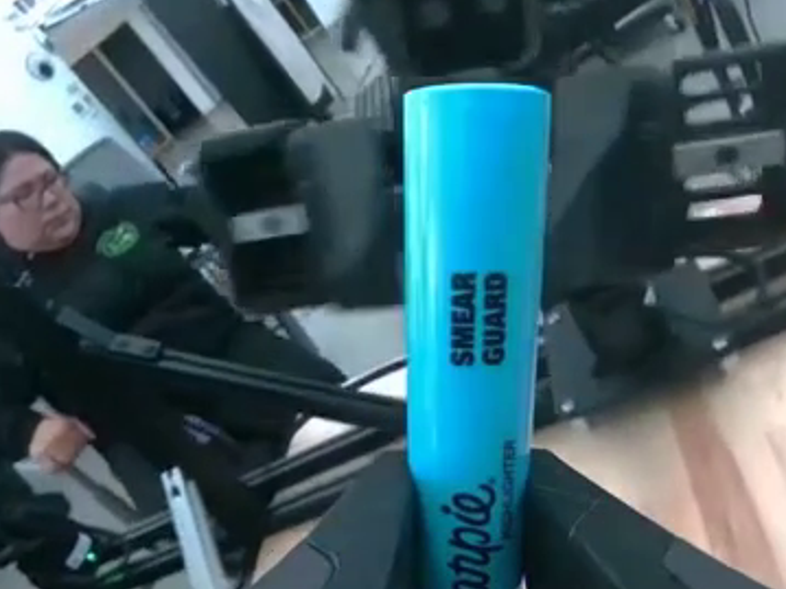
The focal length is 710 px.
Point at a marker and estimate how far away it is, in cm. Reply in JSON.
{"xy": [474, 125], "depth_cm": 7.9}
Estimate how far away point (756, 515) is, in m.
0.38
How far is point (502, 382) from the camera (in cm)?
8.7
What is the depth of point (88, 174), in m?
3.00
